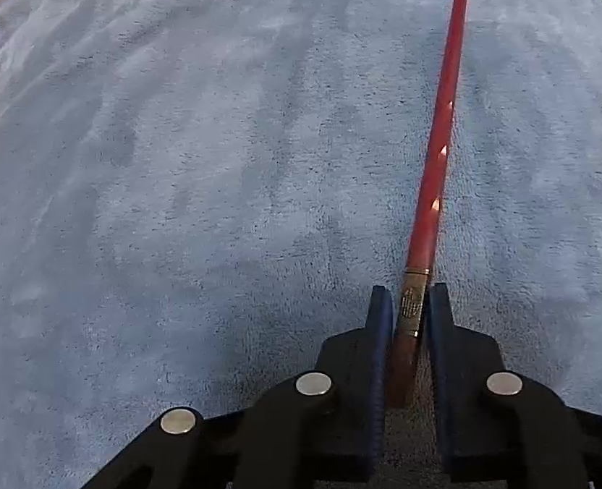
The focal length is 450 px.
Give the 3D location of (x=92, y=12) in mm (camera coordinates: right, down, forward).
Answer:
(-123, -118, 203)

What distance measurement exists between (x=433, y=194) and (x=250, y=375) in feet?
0.261

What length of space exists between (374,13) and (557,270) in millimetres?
125

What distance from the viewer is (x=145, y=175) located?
6.26 inches

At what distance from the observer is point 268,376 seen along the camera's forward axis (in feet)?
0.421

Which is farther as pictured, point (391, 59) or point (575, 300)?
point (391, 59)

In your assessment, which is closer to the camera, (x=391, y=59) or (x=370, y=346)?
(x=370, y=346)

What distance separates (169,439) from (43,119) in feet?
0.562

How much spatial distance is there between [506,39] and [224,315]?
0.148m

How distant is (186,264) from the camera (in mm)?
145

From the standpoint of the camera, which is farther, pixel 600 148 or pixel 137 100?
pixel 137 100

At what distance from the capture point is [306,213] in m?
0.142

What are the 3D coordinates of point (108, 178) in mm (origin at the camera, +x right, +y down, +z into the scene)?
(-76, -23, 162)

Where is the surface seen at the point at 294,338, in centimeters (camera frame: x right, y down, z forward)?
(-0.3, 2.8, 13.1)

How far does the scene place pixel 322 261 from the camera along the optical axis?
0.136 meters

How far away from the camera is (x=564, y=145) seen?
13.1cm

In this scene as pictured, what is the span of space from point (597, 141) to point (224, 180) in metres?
0.134

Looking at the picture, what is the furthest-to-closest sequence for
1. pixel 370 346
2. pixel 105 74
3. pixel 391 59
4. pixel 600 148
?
1. pixel 105 74
2. pixel 391 59
3. pixel 600 148
4. pixel 370 346

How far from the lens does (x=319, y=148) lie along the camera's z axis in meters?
0.149

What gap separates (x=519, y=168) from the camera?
13.2 centimetres

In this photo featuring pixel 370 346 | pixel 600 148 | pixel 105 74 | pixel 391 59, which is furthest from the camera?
pixel 105 74

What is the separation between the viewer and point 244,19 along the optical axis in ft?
0.580

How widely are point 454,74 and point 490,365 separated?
110 mm
